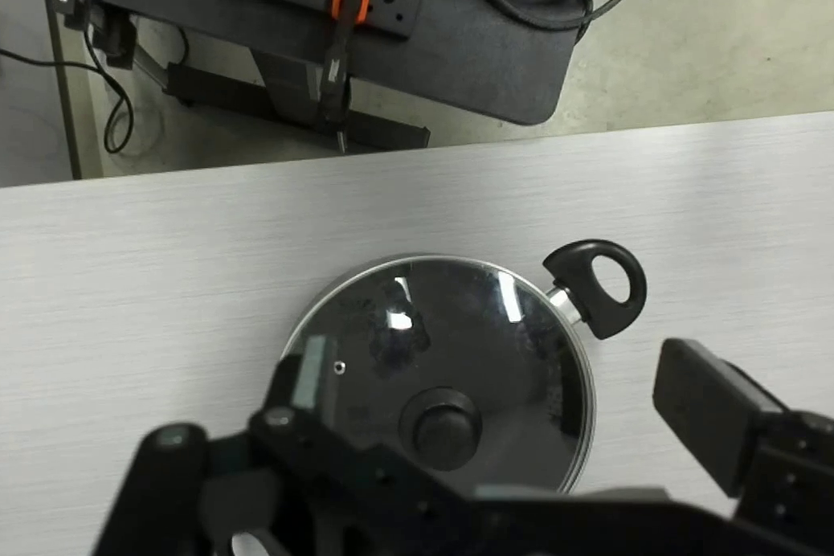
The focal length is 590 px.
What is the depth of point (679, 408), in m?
0.15
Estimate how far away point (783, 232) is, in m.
0.56
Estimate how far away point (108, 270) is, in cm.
52.5
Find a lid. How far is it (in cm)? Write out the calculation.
Pixel: (487, 366)
Endpoints: (314, 306), (590, 428)
Span in pixels = √((590 - 314)² + (428 - 306)²) = 302 px
Actual span ≈ 23.0 cm
Depth = focal length × actual span / span in pixels = 590 × 23.0 / 302 = 44.9 cm
